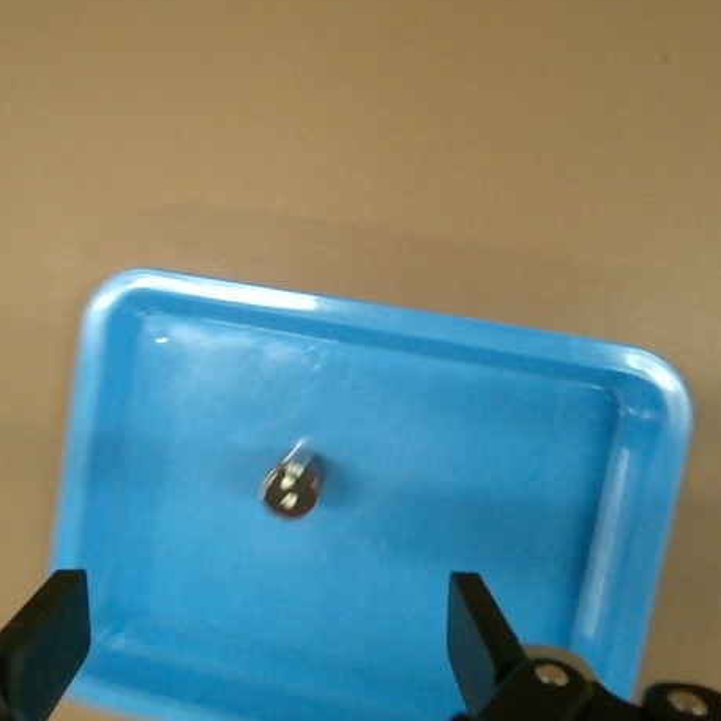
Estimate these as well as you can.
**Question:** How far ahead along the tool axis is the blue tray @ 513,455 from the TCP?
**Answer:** 19.1cm.

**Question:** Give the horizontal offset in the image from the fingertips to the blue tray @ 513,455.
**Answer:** Right by 13.0cm.

